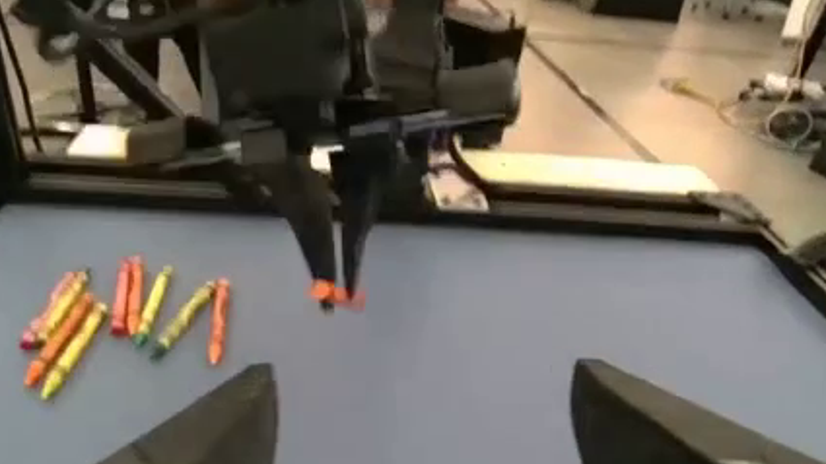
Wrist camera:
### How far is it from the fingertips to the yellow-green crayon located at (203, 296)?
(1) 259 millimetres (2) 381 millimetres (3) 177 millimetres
(2)

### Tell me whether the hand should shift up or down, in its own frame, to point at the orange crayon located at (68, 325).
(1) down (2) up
(1)

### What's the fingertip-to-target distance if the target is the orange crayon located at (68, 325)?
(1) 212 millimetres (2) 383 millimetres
(2)

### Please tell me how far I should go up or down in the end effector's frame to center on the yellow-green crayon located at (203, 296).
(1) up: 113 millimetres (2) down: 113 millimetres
(2)

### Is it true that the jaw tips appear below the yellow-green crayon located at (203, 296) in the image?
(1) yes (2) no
(1)

